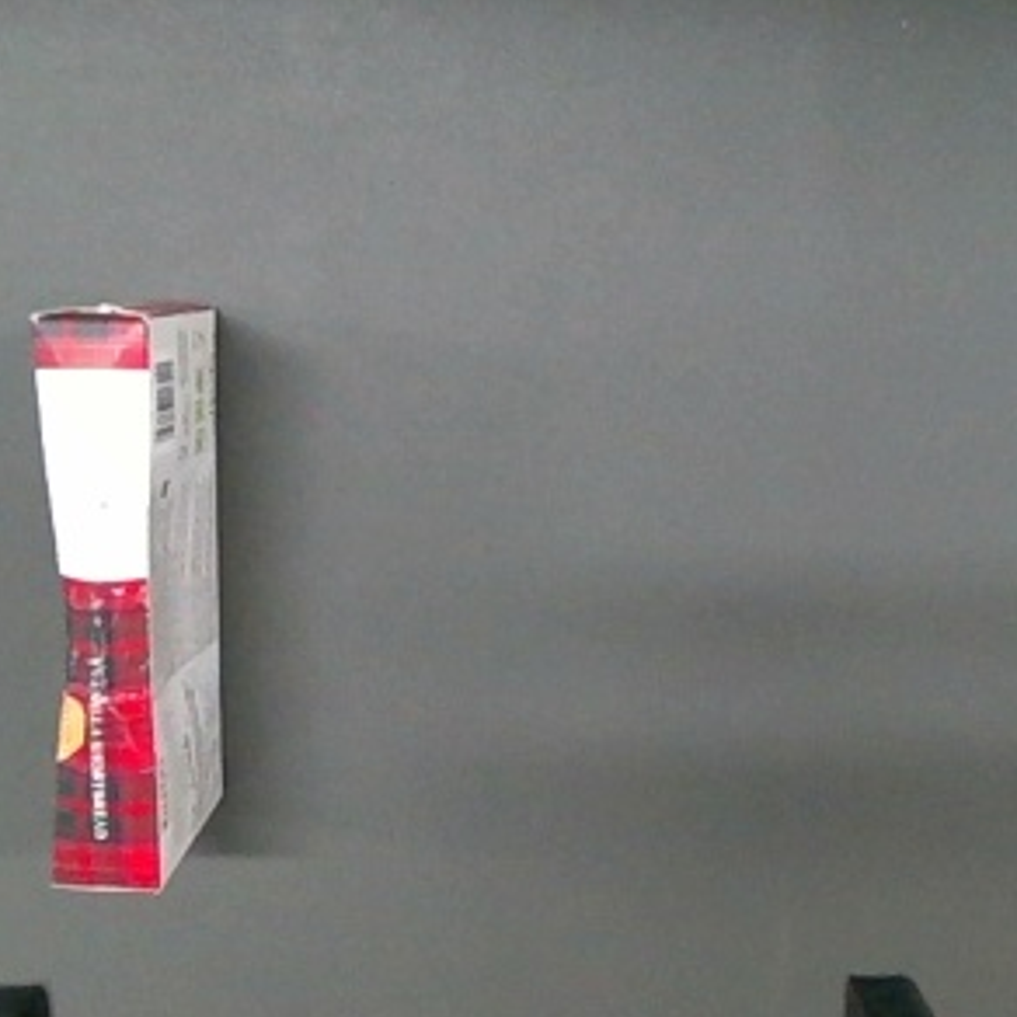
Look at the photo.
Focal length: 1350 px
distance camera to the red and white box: 43 cm.
